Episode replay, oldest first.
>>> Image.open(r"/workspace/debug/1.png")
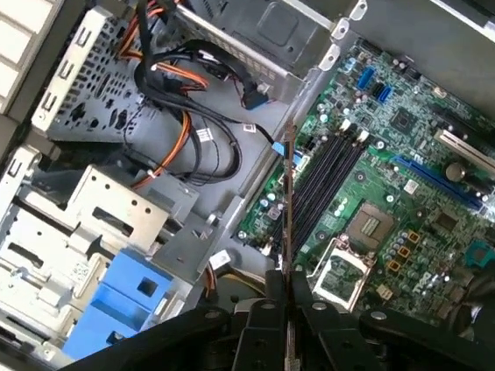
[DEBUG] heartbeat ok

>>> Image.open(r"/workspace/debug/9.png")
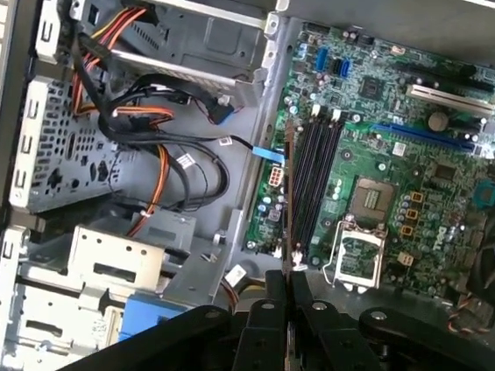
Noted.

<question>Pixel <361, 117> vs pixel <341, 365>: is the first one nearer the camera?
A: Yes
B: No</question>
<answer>B: No</answer>
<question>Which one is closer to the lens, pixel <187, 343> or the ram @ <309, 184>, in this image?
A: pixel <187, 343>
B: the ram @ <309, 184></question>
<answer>A: pixel <187, 343></answer>
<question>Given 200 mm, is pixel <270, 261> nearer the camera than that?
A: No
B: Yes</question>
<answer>A: No</answer>
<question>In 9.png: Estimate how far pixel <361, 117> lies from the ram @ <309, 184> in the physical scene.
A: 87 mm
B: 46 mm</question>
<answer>A: 87 mm</answer>
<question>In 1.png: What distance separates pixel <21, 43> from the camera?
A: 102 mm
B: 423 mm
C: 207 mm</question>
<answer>C: 207 mm</answer>
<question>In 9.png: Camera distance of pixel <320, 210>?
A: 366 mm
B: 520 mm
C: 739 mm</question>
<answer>A: 366 mm</answer>
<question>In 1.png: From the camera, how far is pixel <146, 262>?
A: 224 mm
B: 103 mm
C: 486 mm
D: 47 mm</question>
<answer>A: 224 mm</answer>
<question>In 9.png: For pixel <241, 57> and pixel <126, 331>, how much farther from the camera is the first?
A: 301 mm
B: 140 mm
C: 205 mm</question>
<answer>B: 140 mm</answer>
